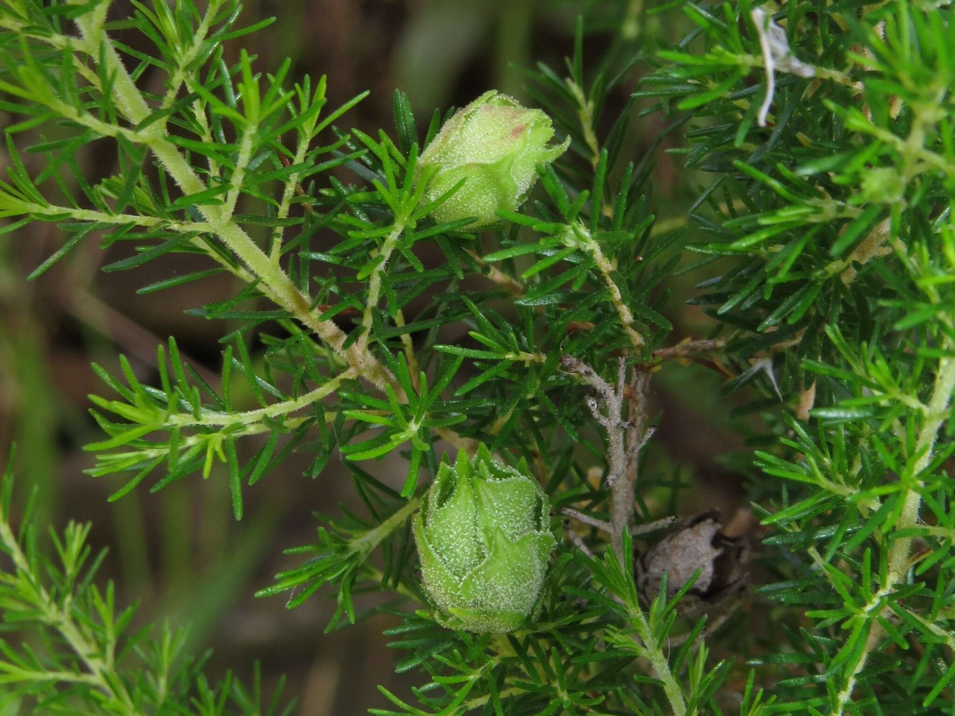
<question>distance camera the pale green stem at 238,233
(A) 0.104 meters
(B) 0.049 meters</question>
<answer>A</answer>
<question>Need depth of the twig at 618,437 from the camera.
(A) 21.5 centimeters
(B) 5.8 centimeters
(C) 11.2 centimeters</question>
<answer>C</answer>
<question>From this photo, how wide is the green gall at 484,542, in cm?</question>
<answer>1.1 centimeters</answer>
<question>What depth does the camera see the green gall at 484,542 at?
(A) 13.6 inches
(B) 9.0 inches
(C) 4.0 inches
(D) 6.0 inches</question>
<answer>C</answer>
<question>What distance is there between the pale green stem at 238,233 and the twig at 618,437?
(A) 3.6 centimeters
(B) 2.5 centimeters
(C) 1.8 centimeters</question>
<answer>A</answer>
